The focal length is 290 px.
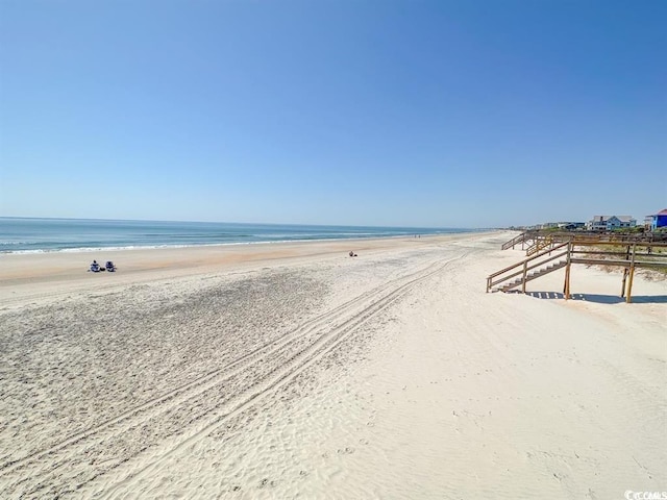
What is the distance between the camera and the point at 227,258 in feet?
89.6

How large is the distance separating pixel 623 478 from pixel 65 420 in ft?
27.0

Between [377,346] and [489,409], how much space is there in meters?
3.13

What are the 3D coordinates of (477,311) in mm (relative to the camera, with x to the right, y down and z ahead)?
(5287, 2271, 10750)

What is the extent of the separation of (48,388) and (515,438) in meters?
8.44

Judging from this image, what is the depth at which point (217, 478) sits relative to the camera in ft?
12.3

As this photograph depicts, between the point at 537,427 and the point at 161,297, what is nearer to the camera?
the point at 537,427

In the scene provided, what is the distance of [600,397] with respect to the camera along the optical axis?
5.52m

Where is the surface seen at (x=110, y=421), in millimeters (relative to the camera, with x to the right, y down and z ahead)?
(-3652, 2813, 4816)

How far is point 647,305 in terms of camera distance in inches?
451

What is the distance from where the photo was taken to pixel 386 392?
224 inches

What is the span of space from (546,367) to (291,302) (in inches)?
339

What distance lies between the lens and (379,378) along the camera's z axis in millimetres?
6199

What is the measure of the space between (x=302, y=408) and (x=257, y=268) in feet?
56.4

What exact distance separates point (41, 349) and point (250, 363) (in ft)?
17.8

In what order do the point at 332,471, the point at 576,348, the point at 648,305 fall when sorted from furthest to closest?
the point at 648,305, the point at 576,348, the point at 332,471

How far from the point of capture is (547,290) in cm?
1441

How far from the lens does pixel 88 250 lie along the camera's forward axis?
1203 inches

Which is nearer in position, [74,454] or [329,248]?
[74,454]

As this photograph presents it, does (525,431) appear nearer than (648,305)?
Yes

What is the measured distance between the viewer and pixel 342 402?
5363 millimetres

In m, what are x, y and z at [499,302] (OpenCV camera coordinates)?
(6.77, 2.14, 11.95)

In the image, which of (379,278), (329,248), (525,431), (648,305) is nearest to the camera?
(525,431)
